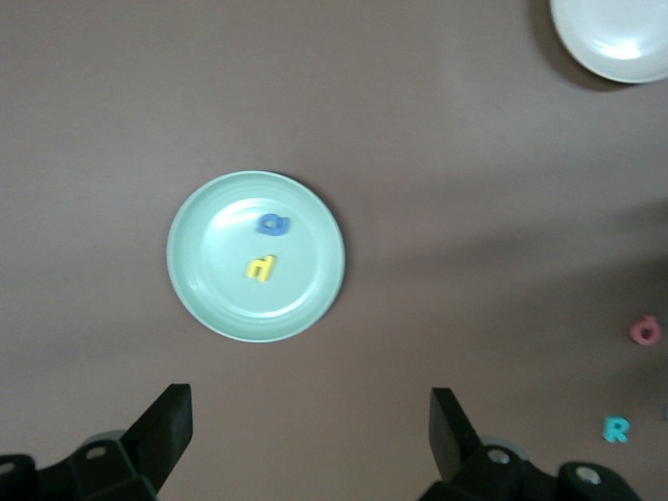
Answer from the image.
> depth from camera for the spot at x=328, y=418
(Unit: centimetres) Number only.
52.6
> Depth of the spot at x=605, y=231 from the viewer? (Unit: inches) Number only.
19.4
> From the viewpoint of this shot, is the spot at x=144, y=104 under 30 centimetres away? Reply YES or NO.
NO
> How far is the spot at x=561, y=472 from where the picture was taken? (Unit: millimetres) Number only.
98
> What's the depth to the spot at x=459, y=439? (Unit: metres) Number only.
0.115
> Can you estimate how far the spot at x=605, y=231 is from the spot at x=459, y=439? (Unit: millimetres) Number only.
487
